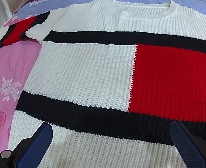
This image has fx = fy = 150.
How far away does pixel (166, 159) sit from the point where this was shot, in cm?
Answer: 18.6 centimetres.
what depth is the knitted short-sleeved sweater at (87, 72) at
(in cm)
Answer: 28.5 centimetres.
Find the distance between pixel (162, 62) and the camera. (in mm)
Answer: 274 millimetres.
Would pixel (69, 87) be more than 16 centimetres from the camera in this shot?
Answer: Yes.
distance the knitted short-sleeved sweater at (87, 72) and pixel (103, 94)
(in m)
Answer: 0.058 metres.
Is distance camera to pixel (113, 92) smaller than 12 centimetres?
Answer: No.
